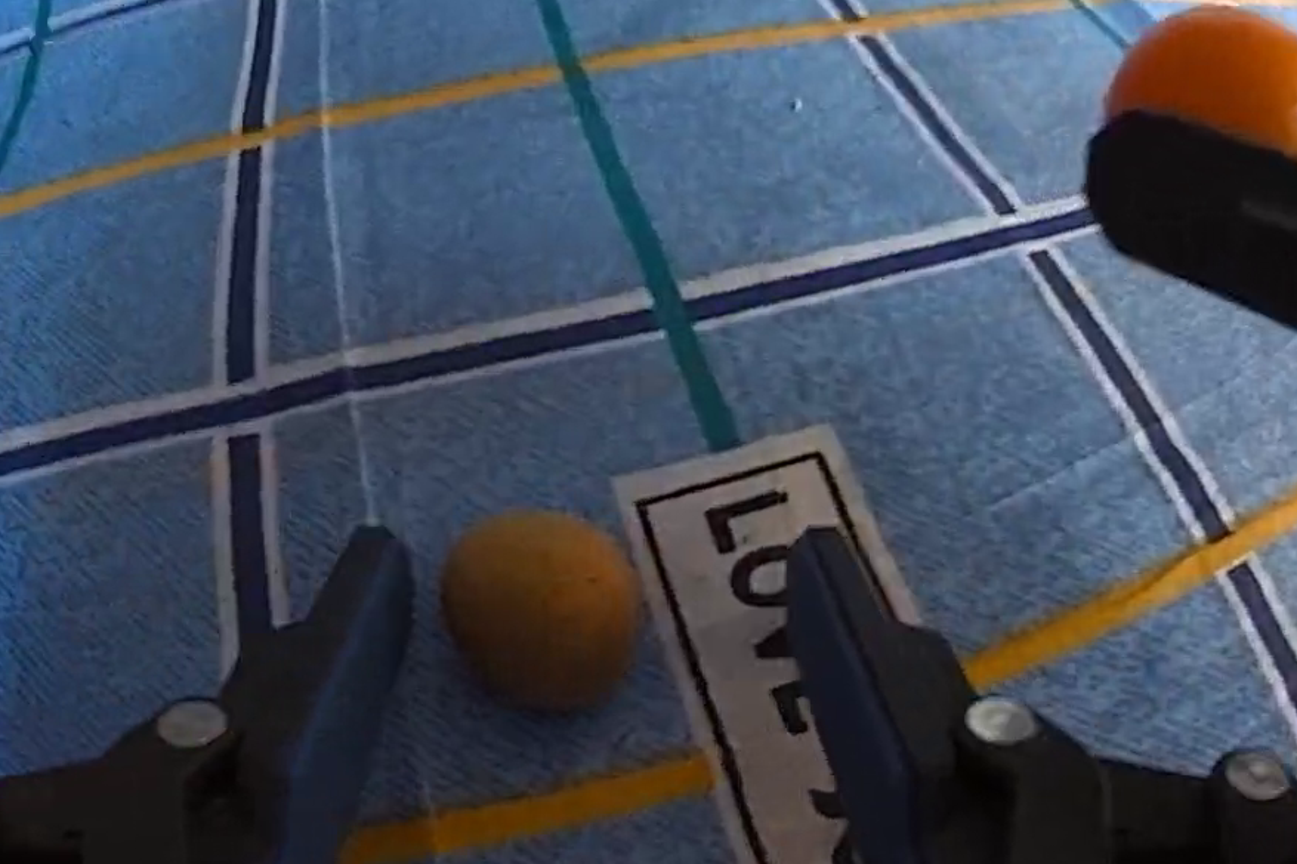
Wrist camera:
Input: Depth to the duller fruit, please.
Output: approximately 10.9 centimetres
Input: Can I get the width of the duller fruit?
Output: approximately 2.6 centimetres
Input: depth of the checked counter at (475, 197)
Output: approximately 18.3 centimetres
